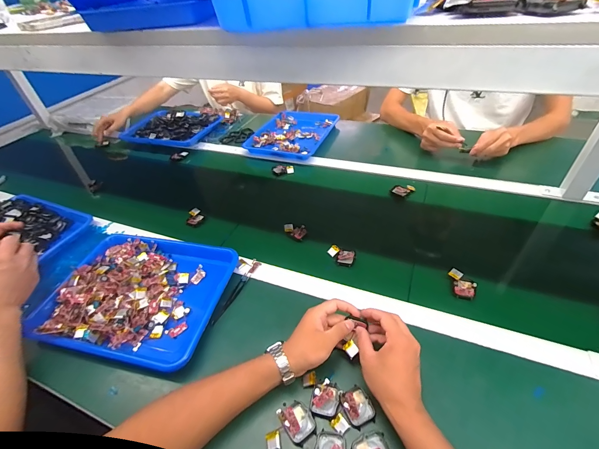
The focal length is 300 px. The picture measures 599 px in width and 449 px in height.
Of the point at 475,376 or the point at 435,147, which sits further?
the point at 435,147

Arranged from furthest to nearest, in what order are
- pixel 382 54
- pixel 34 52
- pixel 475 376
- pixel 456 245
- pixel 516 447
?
1. pixel 456 245
2. pixel 34 52
3. pixel 475 376
4. pixel 516 447
5. pixel 382 54

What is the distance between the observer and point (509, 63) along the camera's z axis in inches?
10.52

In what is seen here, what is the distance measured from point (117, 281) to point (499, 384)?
0.655m

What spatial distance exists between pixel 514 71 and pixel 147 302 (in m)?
0.606

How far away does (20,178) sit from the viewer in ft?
3.479

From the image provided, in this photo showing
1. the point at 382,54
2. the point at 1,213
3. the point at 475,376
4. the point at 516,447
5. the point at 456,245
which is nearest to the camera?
the point at 382,54

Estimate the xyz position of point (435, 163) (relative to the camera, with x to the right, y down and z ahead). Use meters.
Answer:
(0.407, -0.182, 0.887)

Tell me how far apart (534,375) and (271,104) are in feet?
4.052

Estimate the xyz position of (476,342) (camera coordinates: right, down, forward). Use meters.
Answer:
(0.271, 0.181, 0.455)

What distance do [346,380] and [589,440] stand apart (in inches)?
11.57

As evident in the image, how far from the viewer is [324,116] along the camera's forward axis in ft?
3.522

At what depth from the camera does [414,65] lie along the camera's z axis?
0.945ft

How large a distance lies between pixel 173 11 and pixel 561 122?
1008 millimetres

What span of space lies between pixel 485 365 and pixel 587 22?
0.419m

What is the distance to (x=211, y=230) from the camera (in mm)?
714

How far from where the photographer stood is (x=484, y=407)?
15.75 inches

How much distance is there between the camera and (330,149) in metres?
1.017

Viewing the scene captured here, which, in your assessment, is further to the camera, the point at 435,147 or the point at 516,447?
the point at 435,147

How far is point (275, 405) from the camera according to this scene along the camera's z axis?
41.3 cm

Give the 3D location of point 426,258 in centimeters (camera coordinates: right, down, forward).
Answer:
(48.6, 12.9, 113.4)

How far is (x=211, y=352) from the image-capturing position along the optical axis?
496 mm
